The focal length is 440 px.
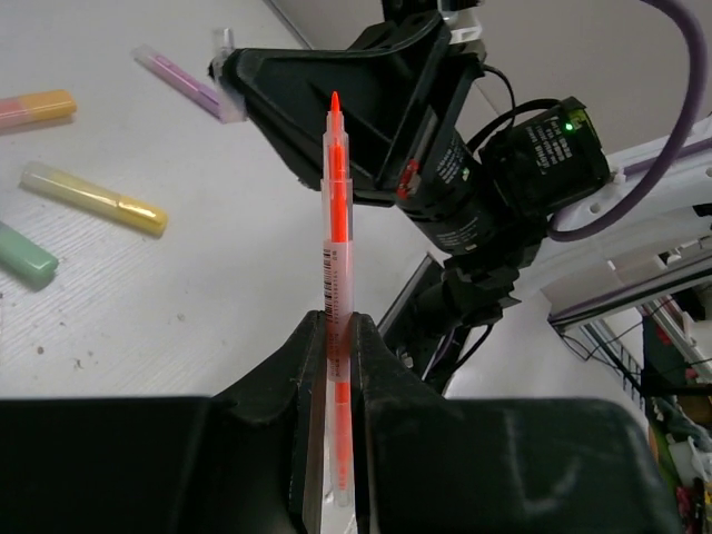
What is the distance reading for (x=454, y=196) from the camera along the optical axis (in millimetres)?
259

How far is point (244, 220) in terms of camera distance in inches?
19.23

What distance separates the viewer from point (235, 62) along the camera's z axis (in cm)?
15.9

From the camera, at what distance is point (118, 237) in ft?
1.290

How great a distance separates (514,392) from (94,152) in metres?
0.622

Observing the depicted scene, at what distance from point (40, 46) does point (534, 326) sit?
78.6 centimetres

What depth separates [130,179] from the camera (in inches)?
16.70

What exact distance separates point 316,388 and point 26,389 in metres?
0.320

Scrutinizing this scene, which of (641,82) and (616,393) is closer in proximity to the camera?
(641,82)

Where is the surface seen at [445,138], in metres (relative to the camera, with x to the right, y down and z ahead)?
(0.043, -0.067, 0.218)

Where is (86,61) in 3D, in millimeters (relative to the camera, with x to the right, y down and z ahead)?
(-284, -220, 448)

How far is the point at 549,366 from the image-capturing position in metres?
0.752

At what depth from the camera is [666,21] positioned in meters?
0.552

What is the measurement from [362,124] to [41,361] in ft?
0.980

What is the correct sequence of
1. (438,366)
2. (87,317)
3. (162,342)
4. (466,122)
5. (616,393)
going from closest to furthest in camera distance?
(87,317) < (162,342) < (438,366) < (466,122) < (616,393)

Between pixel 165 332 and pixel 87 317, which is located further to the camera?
pixel 165 332

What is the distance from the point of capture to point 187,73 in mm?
527
